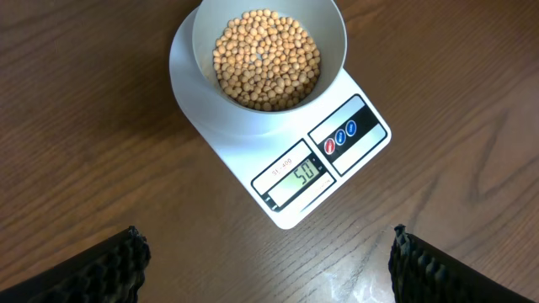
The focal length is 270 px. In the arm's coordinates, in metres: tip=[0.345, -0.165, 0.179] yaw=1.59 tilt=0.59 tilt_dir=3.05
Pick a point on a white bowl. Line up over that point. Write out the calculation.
White bowl: at (332, 30)
Spot straight below the gripper: (258, 209)
Gap right in the image ~ 0.058 m
Gap up in the image ~ 0.150 m
Image right, in the arm's axes = (cos(yaw), sin(yaw)) = (cos(1.59), sin(1.59)) = (-0.019, 1.000)
Image up, in the arm's axes = (-sin(yaw), cos(yaw)) = (-1.000, -0.019)
Move = gap right * image right + gap up * image up = 0.058 * (-0.019, 1.000) + 0.150 * (-1.000, -0.019) = (-0.151, 0.055) m
Goal = tip + move = (0.345, -0.165) + (-0.151, 0.055) = (0.194, -0.110) m
Length of the move = sqrt((-0.151)**2 + 0.055**2) = 0.161 m
Lined up to begin with (within 0.02 m)? 0.161 >= 0.02, so no
